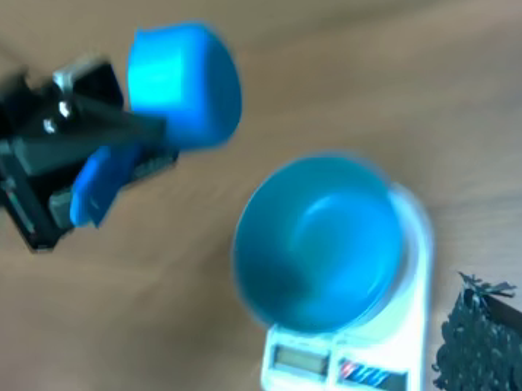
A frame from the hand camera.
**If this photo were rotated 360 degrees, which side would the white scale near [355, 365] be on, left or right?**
right

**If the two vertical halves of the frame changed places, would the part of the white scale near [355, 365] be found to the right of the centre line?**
no

